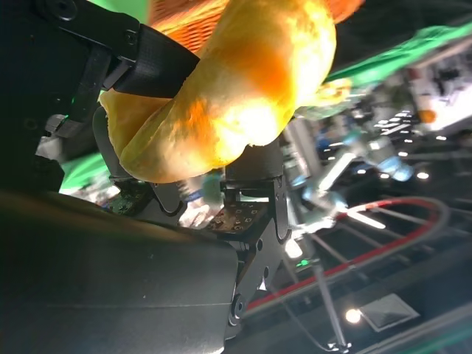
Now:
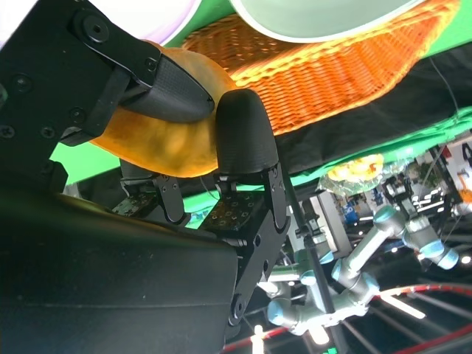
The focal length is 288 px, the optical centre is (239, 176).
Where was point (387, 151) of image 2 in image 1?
[353, 75]
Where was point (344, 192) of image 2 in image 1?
[315, 118]
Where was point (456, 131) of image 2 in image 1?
[420, 51]
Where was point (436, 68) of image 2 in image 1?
out of view
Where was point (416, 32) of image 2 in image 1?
out of view
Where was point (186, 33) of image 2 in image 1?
out of view
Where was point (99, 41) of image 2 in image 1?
on the gripper
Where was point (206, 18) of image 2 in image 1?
out of view
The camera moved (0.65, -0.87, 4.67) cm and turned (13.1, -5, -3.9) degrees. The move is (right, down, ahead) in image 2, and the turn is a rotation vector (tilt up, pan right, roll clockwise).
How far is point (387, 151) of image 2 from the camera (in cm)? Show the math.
Match in image 1: (353, 75)
Lens distortion: small
With the camera's turn undone = (353, 75) rotated by (-13.1, 5, 3.9) degrees = (381, 151)
Parallax in x = 381 − 387 = -6 px, too small to triangulate
Depth by eye ≈ 82.7 cm
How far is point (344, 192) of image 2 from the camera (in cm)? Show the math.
Match in image 1: (315, 118)
Lens distortion: small
With the camera's turn undone = (315, 118) rotated by (-13.1, 5, 3.9) degrees = (343, 190)
Parallax in y = 190 − 192 = -2 px, too small to triangulate
Depth by eye ≈ 96.6 cm
